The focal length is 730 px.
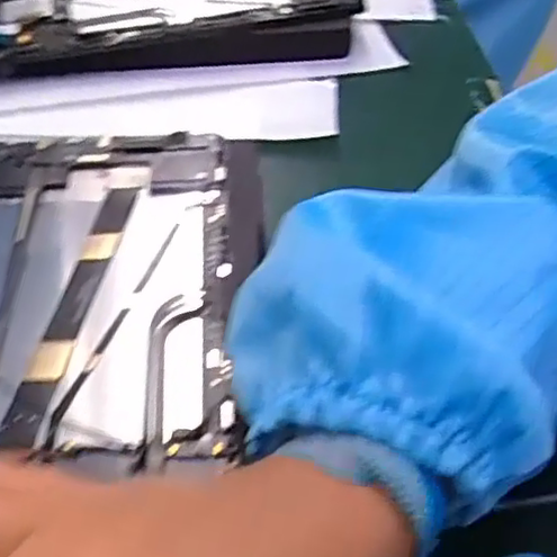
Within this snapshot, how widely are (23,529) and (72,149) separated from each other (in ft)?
0.733

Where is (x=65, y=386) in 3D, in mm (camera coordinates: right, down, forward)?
(-75, 38, 249)

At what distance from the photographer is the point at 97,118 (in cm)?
42.1

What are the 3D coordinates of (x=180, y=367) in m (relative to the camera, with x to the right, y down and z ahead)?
(-0.035, 0.032, 0.259)

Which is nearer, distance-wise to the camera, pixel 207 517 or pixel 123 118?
pixel 207 517

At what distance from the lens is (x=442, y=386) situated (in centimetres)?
18.5

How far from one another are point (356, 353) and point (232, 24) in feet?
1.032

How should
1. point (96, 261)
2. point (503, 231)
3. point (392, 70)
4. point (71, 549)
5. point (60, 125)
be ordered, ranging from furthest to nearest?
point (392, 70) > point (60, 125) > point (96, 261) > point (503, 231) > point (71, 549)

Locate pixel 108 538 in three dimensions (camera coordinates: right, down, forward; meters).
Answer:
(-0.038, 0.059, 0.160)

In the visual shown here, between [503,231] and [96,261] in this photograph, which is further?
[96,261]

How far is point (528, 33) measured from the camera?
934 mm

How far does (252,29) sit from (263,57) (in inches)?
0.81

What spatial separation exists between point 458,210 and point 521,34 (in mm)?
785

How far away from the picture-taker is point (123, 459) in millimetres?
230

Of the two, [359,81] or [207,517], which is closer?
[207,517]

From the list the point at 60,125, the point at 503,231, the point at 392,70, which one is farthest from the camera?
the point at 392,70

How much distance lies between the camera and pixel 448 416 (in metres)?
0.185

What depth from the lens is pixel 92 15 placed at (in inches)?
18.04

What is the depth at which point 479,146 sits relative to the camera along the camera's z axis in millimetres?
280

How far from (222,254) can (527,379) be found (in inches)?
5.76

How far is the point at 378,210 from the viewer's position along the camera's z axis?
24.6cm

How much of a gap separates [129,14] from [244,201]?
198 mm

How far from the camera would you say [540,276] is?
0.695 ft
